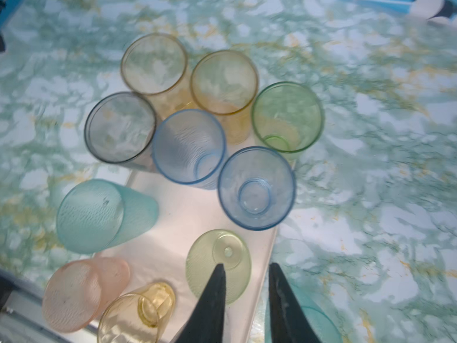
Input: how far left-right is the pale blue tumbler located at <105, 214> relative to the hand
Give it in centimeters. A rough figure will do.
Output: For the pale blue tumbler located at <105, 214>: 16 cm to the left.
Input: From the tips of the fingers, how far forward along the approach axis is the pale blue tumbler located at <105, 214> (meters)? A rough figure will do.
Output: Roughly 0.12 m ahead of the tips.
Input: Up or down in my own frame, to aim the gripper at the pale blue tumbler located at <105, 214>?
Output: For pointing at the pale blue tumbler located at <105, 214>, the required vertical shift in the tool frame is down.
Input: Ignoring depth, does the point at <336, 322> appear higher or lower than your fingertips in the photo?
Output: In the photo, the point at <336, 322> appears lower than the fingertips.
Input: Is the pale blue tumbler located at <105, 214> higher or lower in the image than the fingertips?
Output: The pale blue tumbler located at <105, 214> is higher in the image.
